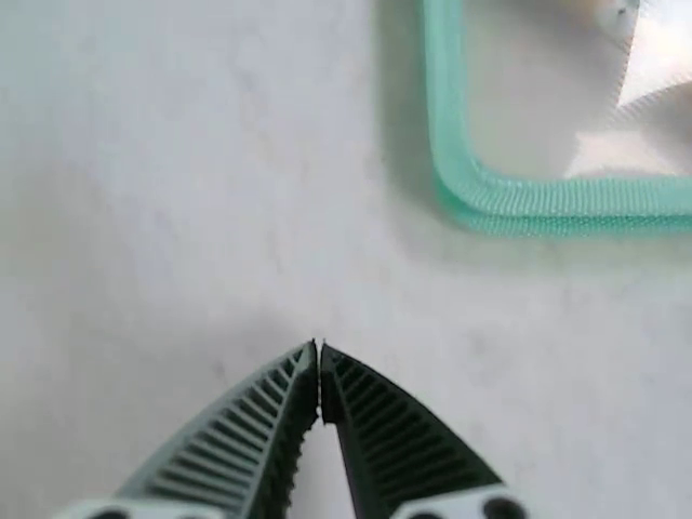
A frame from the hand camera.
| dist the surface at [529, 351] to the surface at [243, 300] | 11.0 centimetres. |
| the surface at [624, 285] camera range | 18.5 centimetres. |
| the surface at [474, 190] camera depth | 18.6 centimetres. |
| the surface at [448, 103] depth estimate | 19.2 centimetres. |
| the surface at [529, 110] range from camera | 19.9 centimetres. |
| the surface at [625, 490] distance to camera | 17.5 centimetres. |
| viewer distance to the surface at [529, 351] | 18.4 centimetres. |
